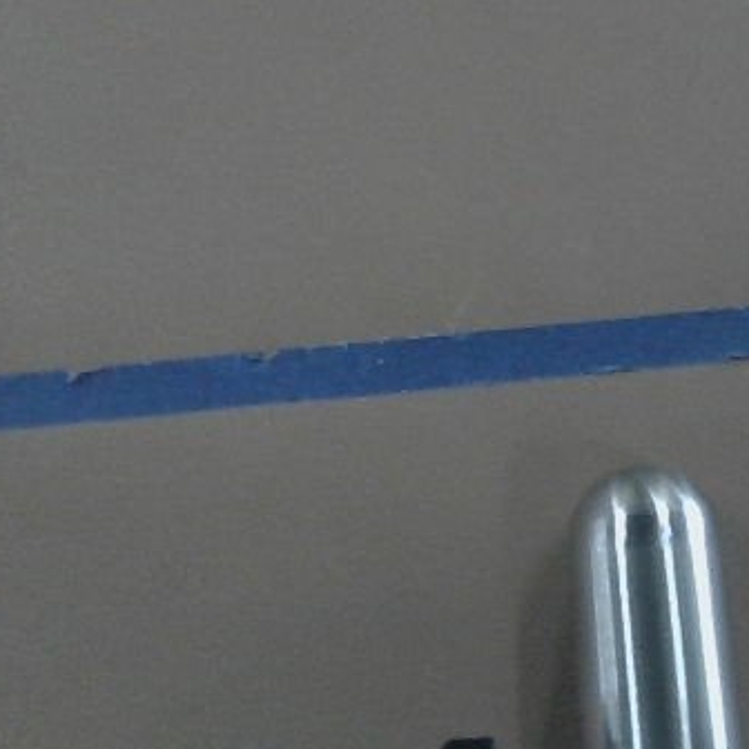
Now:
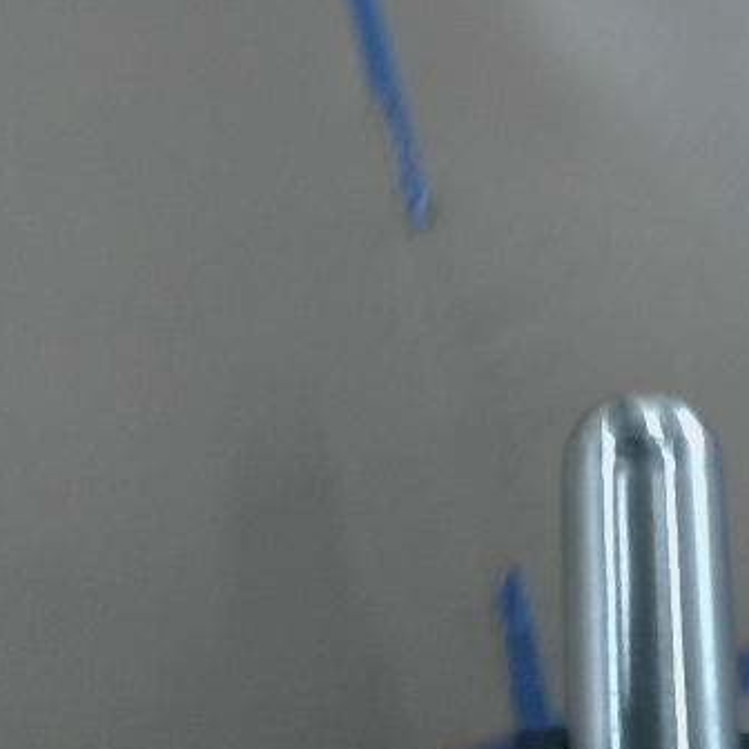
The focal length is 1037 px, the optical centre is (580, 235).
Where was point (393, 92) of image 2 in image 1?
out of view
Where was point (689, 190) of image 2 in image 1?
out of view
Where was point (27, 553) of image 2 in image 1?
[315, 20]
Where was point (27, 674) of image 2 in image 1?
[314, 161]
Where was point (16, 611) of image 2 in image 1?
[300, 85]
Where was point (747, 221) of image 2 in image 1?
out of view
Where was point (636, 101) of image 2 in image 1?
out of view
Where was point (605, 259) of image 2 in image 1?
out of view
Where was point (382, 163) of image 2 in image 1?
out of view
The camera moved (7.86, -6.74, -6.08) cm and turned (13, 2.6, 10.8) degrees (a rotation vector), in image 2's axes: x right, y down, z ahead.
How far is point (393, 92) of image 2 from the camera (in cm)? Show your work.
Match in image 1: out of view, so can't triangulate
Estimated depth: about 34.2 cm
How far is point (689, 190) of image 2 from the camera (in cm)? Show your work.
Match in image 1: out of view, so can't triangulate
Estimated depth: about 32.1 cm
